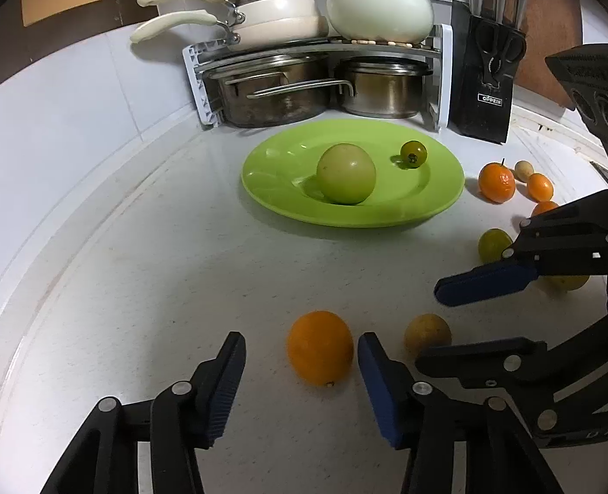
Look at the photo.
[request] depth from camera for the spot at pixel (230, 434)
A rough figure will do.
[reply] 0.11 metres
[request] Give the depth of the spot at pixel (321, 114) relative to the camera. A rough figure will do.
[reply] 0.42 metres
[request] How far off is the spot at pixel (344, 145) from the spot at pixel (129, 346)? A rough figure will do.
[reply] 0.23 metres
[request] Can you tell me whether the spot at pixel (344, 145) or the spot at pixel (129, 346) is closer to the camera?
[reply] the spot at pixel (129, 346)
